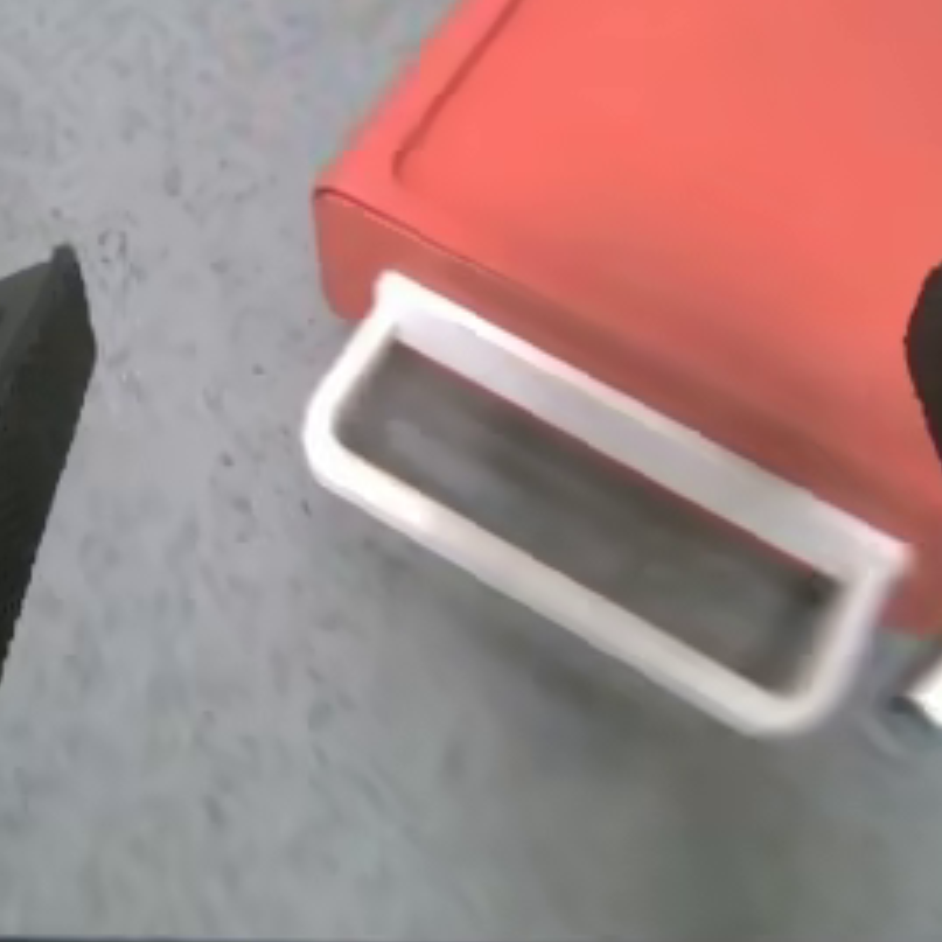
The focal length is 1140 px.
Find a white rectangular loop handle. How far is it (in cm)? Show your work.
Pixel: (414, 316)
Opposite edges: (333, 365), (859, 659)
Span in the image = sqrt((859 - 333)^2 + (659 - 365)^2) = 603 px
Physical span ≈ 15.0 cm
Depth = focal length * physical span / span in the image = 1140 * 15.0 / 603 = 28.4 cm
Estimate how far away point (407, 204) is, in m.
0.286
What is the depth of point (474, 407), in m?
0.348
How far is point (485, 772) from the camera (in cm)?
30.3
